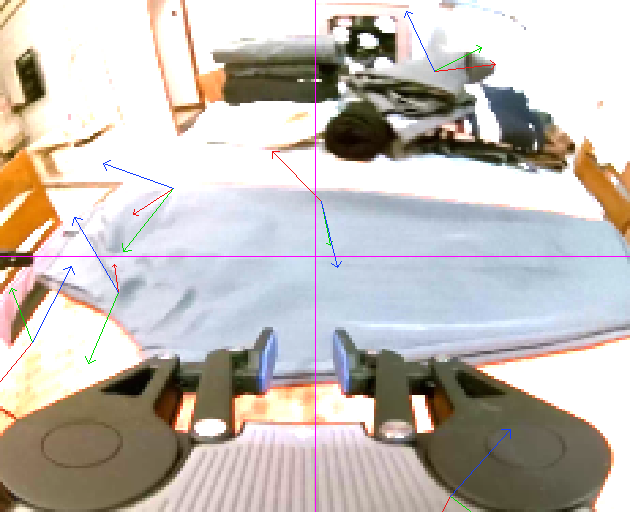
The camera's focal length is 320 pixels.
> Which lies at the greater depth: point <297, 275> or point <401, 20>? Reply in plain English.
Of point <297, 275> and point <401, 20>, the one farther from the camera is point <401, 20>.
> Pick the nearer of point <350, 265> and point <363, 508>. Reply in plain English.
Between point <350, 265> and point <363, 508>, the one more in the foreground is point <363, 508>.
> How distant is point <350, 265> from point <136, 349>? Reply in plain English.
In the real scene, point <136, 349> and point <350, 265> are separated by 22.8 cm, point to point.
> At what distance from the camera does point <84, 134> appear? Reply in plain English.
Point <84, 134> is at a depth of 231.6 cm.
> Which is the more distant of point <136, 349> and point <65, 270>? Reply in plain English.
Of point <136, 349> and point <65, 270>, the one farther from the camera is point <65, 270>.
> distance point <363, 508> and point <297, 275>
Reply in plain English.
Straight-line distance, point <363, 508> to point <297, 275>: 27.9 cm.
